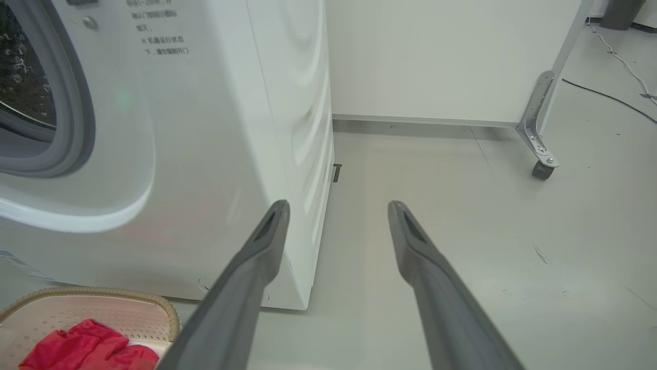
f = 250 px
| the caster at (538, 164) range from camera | 63.1 cm |
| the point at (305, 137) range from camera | 34.6 cm |
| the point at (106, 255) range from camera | 33.7 cm |
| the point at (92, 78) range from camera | 18.0 cm |
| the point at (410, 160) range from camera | 73.2 cm |
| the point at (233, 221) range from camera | 25.1 cm |
